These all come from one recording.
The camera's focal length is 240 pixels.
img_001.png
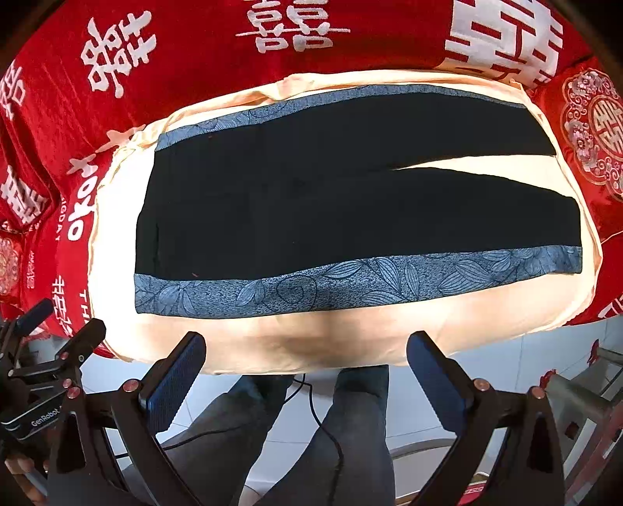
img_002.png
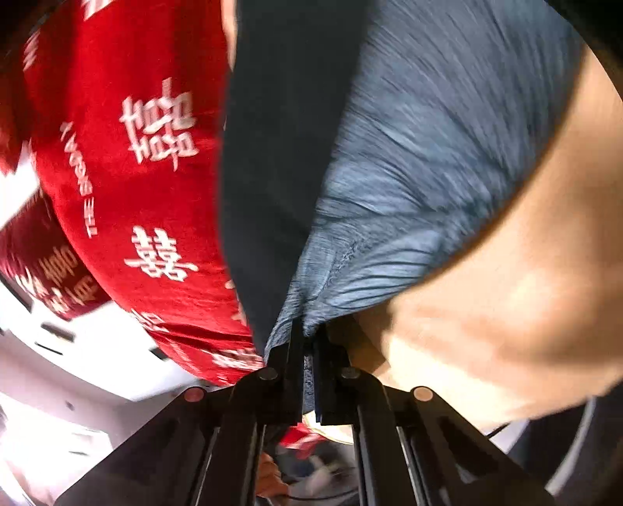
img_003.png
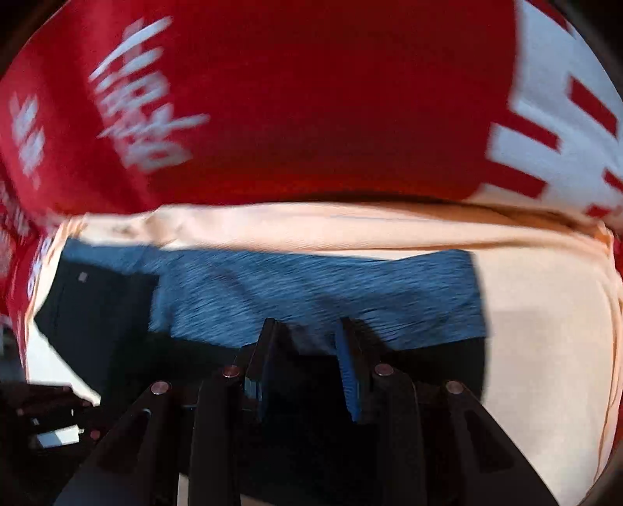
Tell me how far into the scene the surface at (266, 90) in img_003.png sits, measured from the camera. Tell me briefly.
Estimated at 12.1 centimeters.
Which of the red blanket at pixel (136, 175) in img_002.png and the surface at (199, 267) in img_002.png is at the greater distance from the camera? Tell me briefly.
The surface at (199, 267) in img_002.png is deeper.
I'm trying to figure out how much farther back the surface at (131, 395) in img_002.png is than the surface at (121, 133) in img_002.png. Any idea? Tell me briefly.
It's 127.8 centimeters farther away.
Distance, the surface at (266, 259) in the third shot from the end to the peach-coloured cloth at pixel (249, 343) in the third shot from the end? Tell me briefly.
Somewhere around 13.6 centimeters.
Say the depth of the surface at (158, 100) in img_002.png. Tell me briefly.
Somewhere near 26.2 centimeters.
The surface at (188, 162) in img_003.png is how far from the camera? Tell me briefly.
About 18.6 centimeters from the camera.
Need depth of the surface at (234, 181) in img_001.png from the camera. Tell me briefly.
33.7 centimeters or so.
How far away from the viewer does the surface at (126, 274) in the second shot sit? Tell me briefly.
Roughly 54.7 centimeters.
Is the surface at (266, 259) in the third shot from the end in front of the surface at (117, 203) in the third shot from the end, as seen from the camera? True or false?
true
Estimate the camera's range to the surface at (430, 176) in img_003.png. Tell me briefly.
15.5 centimeters.
